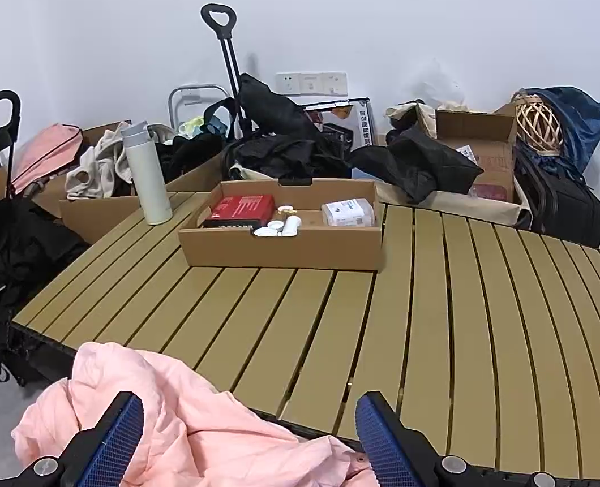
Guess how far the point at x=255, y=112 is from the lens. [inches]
40.8 in
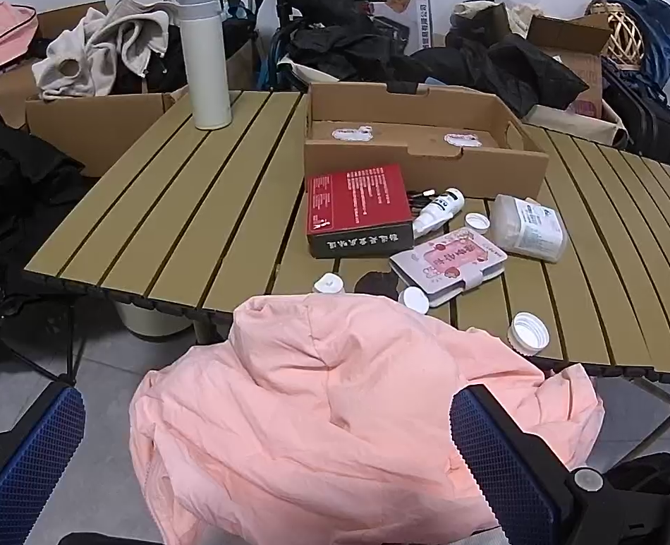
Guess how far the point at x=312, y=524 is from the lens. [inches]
8.6 in
